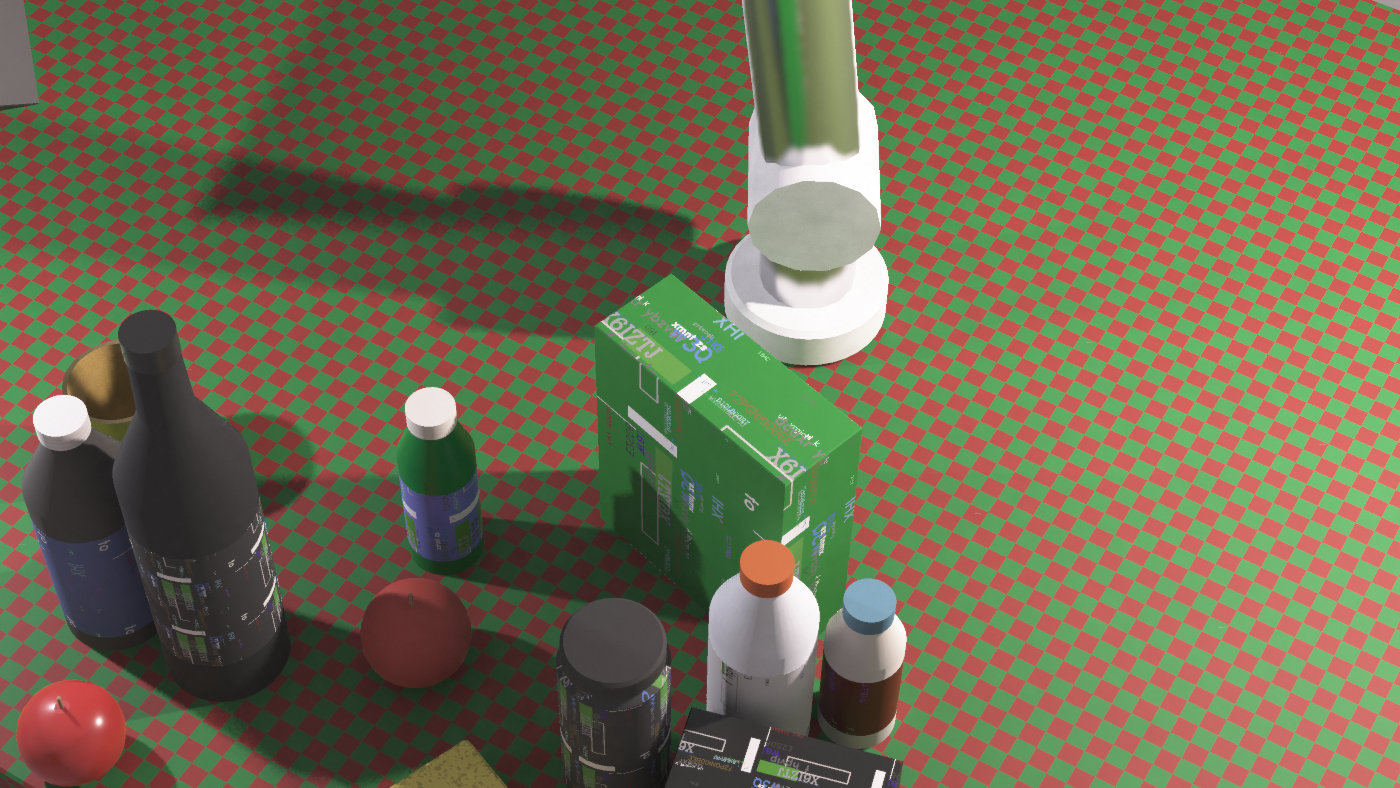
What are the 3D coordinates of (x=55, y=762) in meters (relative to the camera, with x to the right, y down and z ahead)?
(-0.370, 0.212, 1.381)

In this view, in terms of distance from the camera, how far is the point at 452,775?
1.38 m

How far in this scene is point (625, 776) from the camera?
4.505 feet

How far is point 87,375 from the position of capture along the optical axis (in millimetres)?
1528

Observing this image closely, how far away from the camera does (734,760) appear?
1347 millimetres

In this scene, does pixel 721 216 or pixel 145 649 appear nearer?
pixel 145 649

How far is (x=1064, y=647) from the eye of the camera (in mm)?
1489

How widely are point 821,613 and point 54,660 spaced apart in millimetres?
471

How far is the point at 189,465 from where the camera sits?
130.0cm

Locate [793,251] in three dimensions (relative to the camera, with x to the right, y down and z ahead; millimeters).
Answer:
(60, -92, 1551)

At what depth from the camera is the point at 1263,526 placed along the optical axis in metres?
1.55

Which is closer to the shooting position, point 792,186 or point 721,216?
point 792,186

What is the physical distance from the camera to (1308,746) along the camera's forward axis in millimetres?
1447

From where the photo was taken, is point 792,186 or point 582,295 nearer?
point 792,186

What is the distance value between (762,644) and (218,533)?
12.13 inches

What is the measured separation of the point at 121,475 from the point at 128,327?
107 mm

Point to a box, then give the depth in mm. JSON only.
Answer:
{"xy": [718, 449], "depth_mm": 1365}

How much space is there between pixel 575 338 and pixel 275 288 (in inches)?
8.42
